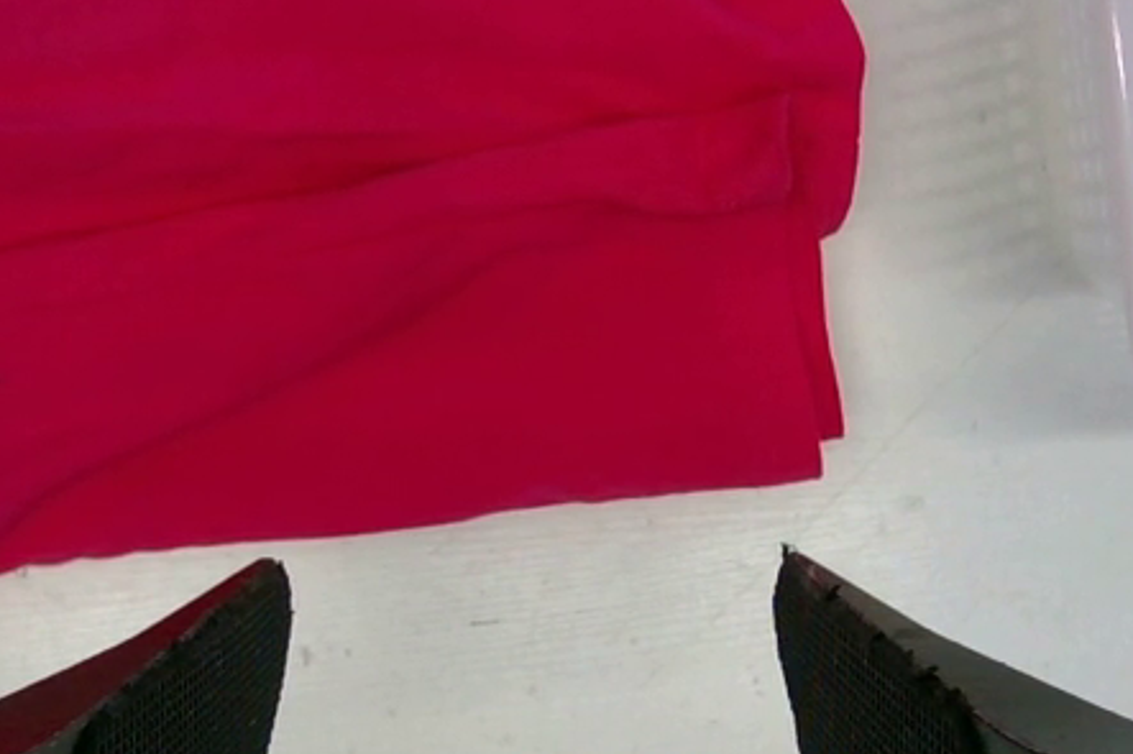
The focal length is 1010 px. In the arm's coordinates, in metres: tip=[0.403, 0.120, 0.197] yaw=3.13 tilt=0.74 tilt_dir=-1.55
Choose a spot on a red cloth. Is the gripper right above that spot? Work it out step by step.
Red cloth: pixel (410, 213)
Going straight down, the gripper lands at: (551, 420)
Gap right in the picture ≈ -0.042 m
Gap up in the picture ≈ 0.064 m
Picture right, in the arm's axes = (cos(yaw), sin(yaw)) = (cos(3.13), sin(3.13)) = (-1.000, 0.012)
Picture up, in the arm's axes = (-sin(yaw), cos(yaw)) = (-0.012, -1.000)
Move = gap right × picture right + gap up × picture up = -0.042 × (-1.000, 0.012) + 0.064 × (-0.012, -1.000) = (0.041, -0.065) m
Goal = tip + move = (0.403, 0.120) + (0.041, -0.065) = (0.444, 0.055) m
Distance to move = √(0.041² + (-0.065)²) = 0.077 m
Lined up (within 0.02 m)? 0.077 ≥ 0.02, so no
